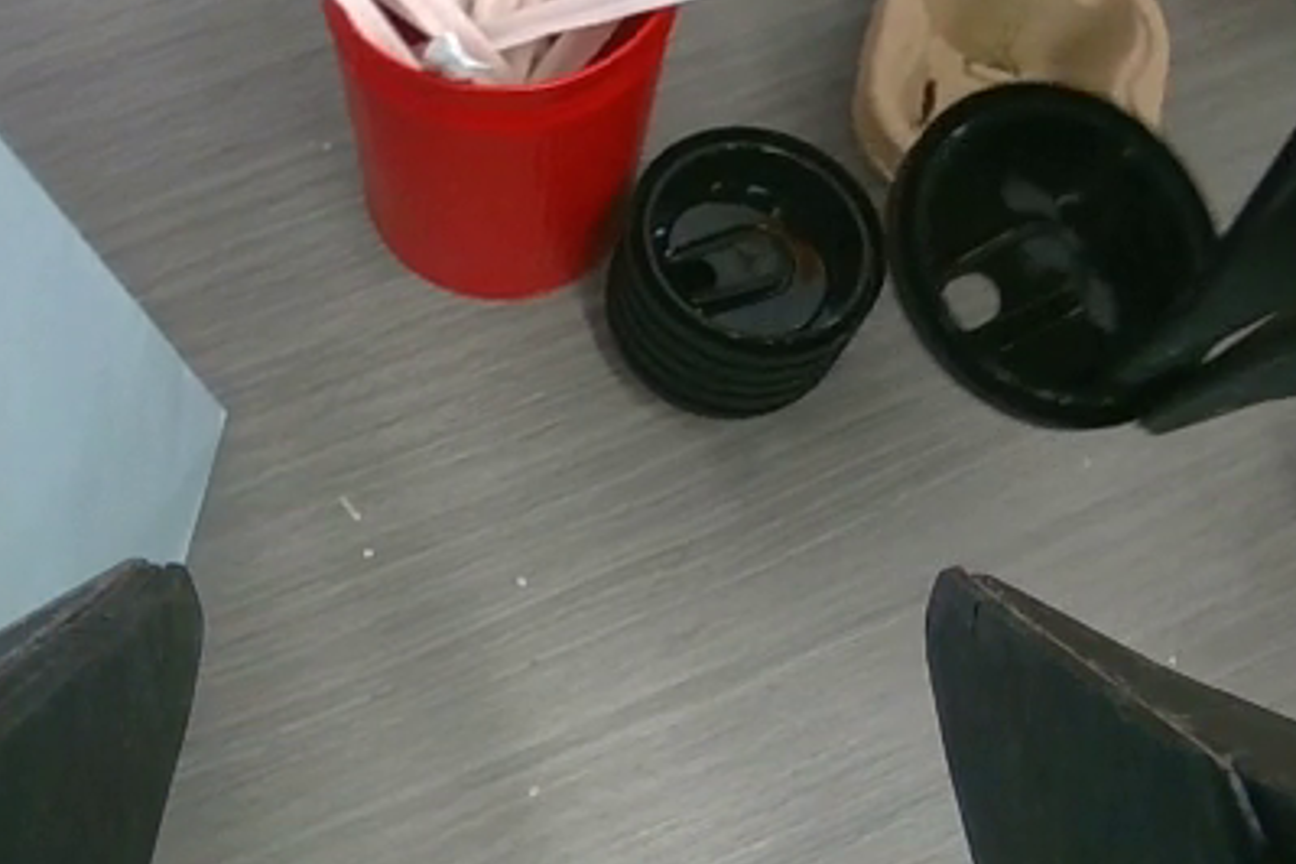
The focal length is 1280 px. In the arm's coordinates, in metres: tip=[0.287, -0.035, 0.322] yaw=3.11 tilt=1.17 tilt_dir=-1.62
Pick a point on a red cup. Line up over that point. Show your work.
Red cup: pixel (495, 186)
Going straight down, the gripper lands at: (529, 743)
Error right in the picture ≈ -0.013 m
Error up in the picture ≈ 0.164 m
Picture right, in the arm's axes = (cos(yaw), sin(yaw)) = (cos(3.11), sin(3.11)) = (-1.000, 0.032)
Picture up, in the arm's axes = (-sin(yaw), cos(yaw)) = (-0.032, -1.000)
Move = error right × picture right + error up × picture up = -0.013 × (-1.000, 0.032) + 0.164 × (-0.032, -1.000) = (0.008, -0.164) m
Goal = tip + move = (0.287, -0.035) + (0.008, -0.164) = (0.295, -0.199) m
Length of the move = √(0.008² + (-0.164)²) = 0.164 m
Lined up before the move (within 0.02 m)? 0.164 ≥ 0.02, so no
